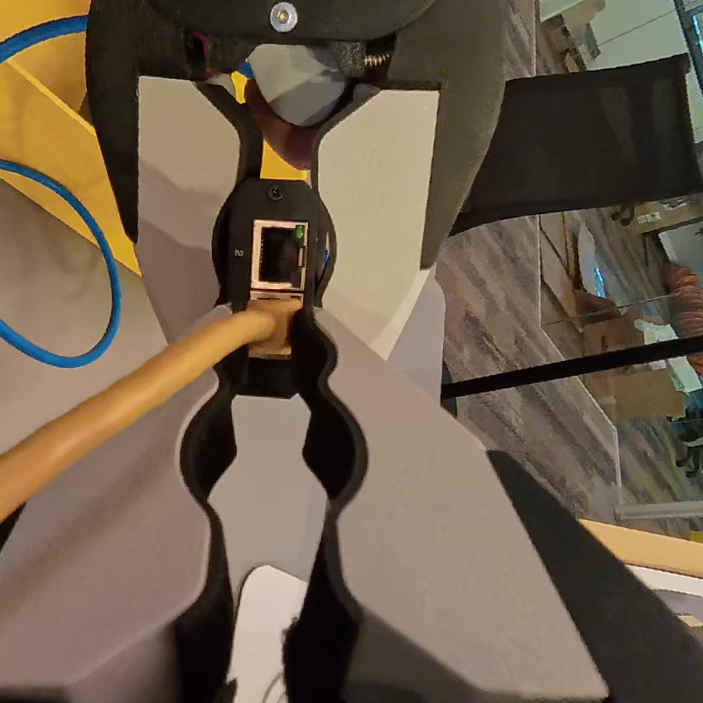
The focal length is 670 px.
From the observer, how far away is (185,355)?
106 millimetres

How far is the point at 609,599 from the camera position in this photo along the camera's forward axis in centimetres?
7.6

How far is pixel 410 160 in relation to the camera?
0.517 feet

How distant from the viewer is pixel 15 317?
40.0 centimetres

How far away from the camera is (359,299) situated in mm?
169

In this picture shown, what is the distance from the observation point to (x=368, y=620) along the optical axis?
0.070m

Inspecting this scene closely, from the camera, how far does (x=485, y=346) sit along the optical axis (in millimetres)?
3005

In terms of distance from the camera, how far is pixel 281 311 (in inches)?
5.69

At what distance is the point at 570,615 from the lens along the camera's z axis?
7.4cm
